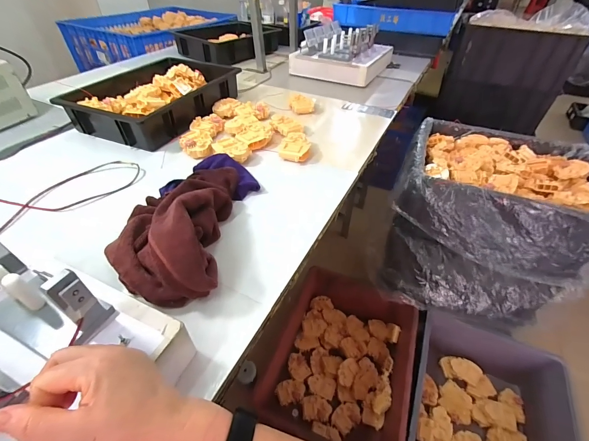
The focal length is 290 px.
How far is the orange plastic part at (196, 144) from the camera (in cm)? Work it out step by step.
Edge pixels: (178, 140), (213, 140)
Real size ≈ 8.3 cm
Size in the image = 213 - 178 = 35 px
Distance from the camera = focal length · real size / size in the image = 290 · 8.3 / 35 = 68.8 cm
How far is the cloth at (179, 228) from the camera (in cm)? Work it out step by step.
Edge pixels: (182, 180), (182, 306)
Real size ≈ 20.6 cm
Size in the image = 306 - 180 = 126 px
Distance from the camera = focal length · real size / size in the image = 290 · 20.6 / 126 = 47.4 cm
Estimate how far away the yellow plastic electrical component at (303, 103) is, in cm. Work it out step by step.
Edge pixels: (288, 103), (315, 103)
Real size ≈ 8.1 cm
Size in the image = 315 - 288 = 27 px
Distance from the camera = focal length · real size / size in the image = 290 · 8.1 / 27 = 87.0 cm
